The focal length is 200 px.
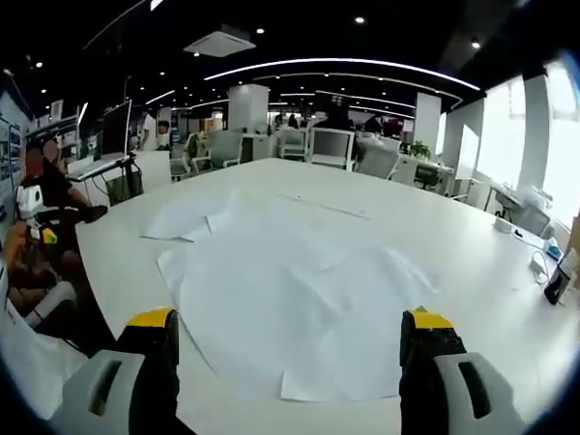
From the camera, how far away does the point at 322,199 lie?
2.070ft

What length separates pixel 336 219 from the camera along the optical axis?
0.503 m

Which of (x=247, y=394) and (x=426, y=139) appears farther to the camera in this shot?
(x=426, y=139)

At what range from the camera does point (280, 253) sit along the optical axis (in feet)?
1.192

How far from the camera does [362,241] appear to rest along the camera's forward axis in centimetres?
41.7

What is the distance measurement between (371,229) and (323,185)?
1.161 ft

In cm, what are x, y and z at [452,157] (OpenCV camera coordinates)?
(440.0, -166.8, 401.8)

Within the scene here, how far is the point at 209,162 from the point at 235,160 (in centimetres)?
48.2

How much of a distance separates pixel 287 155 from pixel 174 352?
12.563 feet

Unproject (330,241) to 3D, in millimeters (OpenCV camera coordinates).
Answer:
(82, 48, 410)

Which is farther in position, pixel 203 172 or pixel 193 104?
pixel 193 104

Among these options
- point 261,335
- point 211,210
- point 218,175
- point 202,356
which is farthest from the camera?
point 218,175

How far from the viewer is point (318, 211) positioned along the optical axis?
1.788 feet

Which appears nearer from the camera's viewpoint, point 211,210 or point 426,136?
point 211,210

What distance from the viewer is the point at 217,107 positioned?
5362 millimetres

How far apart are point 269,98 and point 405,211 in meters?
6.987

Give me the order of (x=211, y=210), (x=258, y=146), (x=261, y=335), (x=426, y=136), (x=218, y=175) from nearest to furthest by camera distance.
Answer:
(x=261, y=335) < (x=211, y=210) < (x=218, y=175) < (x=258, y=146) < (x=426, y=136)

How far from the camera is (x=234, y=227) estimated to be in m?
0.439

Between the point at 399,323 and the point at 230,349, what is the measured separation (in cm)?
22.0

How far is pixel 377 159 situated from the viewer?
1.242 metres

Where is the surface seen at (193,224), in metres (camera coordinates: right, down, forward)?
(-0.223, 0.016, 0.436)

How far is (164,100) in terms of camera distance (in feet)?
14.950

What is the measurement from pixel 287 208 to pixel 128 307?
0.447 meters
